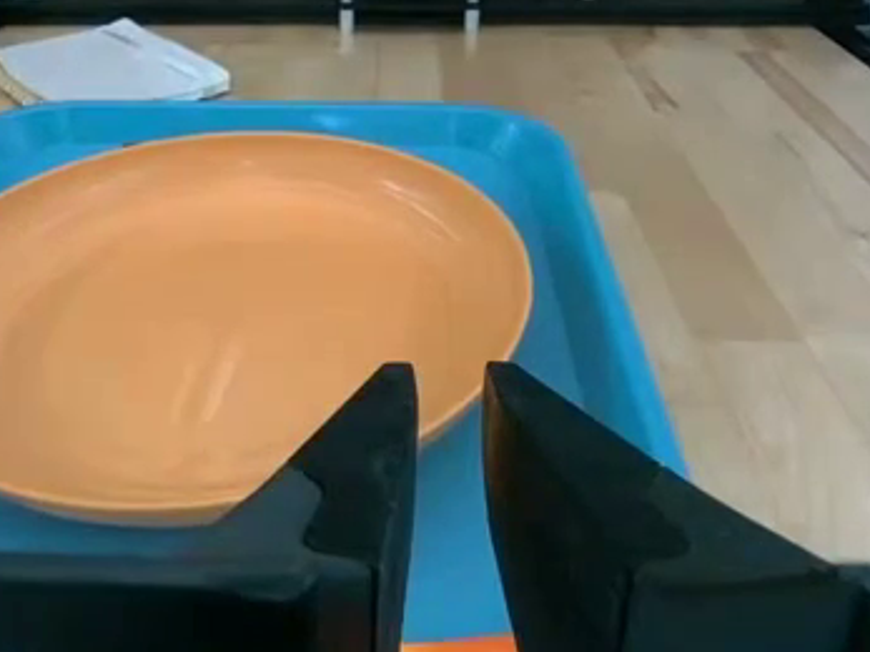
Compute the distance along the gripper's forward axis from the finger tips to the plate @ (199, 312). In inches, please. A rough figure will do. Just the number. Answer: 9
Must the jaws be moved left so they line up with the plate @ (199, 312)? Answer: Yes
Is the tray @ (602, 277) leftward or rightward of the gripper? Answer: right
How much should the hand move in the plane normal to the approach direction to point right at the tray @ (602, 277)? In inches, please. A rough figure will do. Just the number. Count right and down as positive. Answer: (3, 3)
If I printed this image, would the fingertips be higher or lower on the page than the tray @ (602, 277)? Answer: Lower
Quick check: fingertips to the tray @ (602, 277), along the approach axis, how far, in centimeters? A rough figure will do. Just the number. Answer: 22
